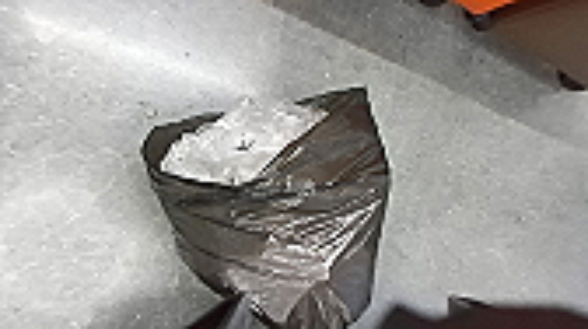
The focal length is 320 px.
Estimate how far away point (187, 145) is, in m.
0.354
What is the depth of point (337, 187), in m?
0.360
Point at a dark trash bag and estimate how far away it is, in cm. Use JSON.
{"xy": [278, 232], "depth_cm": 34.7}
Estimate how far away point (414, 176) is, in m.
0.742
